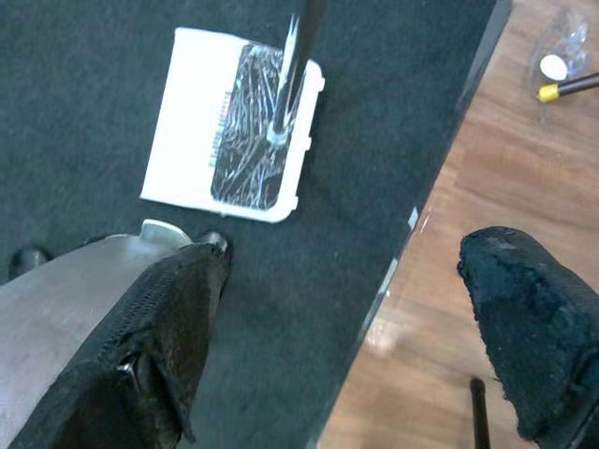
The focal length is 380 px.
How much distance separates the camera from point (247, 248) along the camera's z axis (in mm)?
624

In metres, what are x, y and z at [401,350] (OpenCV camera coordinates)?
(0.175, 0.228, 0.669)

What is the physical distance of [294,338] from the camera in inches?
25.66

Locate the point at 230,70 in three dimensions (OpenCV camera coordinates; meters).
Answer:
(-0.106, -0.225, 0.576)

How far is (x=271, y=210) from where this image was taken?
598mm

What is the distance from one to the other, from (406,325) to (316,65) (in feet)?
1.52

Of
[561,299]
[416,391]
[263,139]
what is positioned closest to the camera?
[561,299]

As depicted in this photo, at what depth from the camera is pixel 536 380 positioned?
0.07 m

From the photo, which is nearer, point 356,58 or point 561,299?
point 561,299

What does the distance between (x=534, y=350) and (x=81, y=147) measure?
2.168ft

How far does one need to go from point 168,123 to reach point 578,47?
0.71 m

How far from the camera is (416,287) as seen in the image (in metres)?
0.67

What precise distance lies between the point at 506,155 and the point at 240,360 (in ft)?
1.91

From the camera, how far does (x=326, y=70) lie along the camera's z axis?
61.4 cm

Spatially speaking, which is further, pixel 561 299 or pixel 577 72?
pixel 577 72

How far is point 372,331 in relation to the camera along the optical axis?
661 millimetres

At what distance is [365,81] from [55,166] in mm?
508

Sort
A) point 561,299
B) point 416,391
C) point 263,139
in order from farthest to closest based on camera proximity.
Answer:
point 416,391 > point 263,139 > point 561,299

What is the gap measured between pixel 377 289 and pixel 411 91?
1.110 feet

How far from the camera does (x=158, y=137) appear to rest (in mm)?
587

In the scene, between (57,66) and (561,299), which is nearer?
(561,299)

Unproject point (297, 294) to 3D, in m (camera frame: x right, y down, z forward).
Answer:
(-0.006, 0.125, 0.644)

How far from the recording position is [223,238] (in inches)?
24.29
